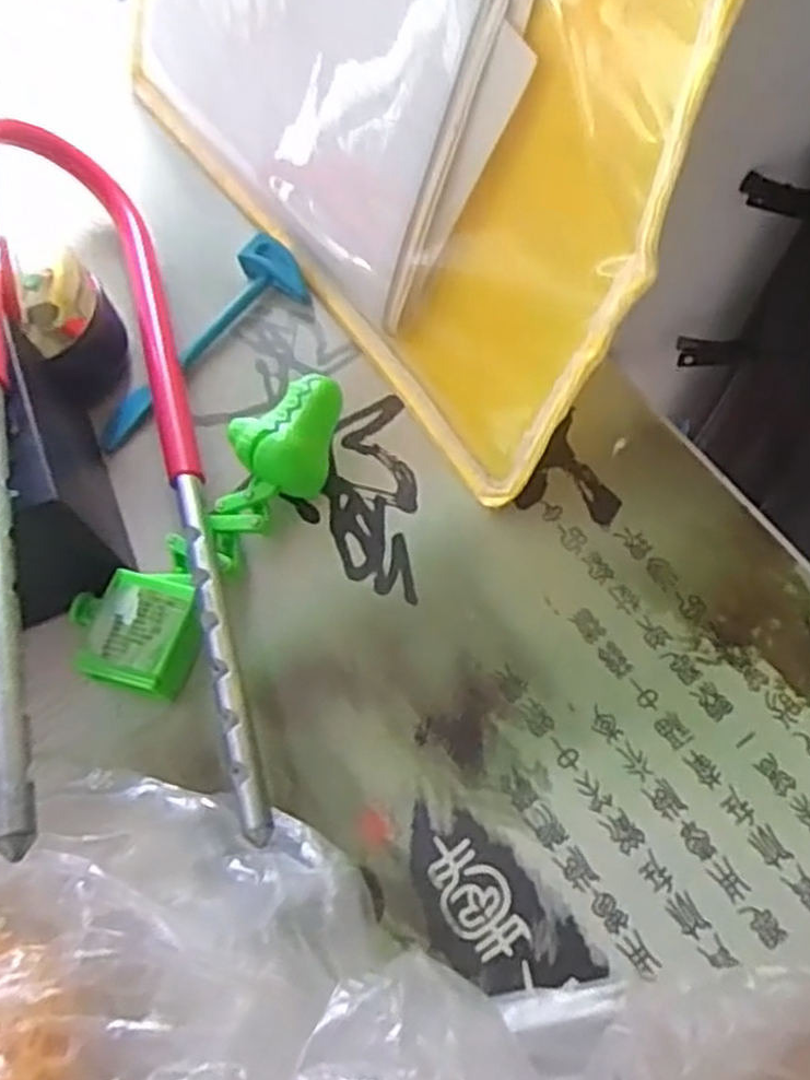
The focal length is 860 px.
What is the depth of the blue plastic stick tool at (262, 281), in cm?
37.5
